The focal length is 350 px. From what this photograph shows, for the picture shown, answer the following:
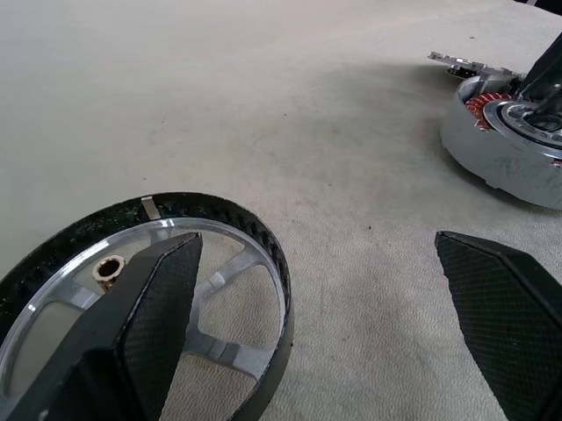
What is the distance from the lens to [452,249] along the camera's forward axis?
8.8cm

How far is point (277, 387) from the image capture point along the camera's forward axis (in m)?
0.084

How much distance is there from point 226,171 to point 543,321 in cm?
12.1

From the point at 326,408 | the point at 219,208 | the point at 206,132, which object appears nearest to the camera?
the point at 326,408

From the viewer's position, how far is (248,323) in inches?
3.93

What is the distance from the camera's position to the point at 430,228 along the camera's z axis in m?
0.132

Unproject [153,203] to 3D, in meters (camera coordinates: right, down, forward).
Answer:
(-0.044, -0.003, 0.120)

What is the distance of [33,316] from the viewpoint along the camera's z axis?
0.330 feet

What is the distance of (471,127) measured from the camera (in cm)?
14.2

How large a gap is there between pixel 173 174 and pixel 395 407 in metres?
0.117

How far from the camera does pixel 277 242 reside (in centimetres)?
10.5

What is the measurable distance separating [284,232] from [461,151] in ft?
0.292

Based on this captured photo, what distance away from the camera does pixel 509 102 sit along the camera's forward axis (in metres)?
0.160

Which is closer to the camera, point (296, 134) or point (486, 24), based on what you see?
point (296, 134)

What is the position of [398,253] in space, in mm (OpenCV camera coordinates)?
(43, 15, 123)

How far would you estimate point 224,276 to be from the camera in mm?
110

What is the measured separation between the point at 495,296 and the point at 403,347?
0.035 m

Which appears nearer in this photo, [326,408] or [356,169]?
[326,408]

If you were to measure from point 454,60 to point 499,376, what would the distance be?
19.6 cm

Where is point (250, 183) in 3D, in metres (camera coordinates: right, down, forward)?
(-0.012, -0.013, 0.145)

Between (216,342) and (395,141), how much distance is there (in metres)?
0.132

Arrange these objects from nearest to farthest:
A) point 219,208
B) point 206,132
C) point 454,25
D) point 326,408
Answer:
1. point 326,408
2. point 219,208
3. point 206,132
4. point 454,25
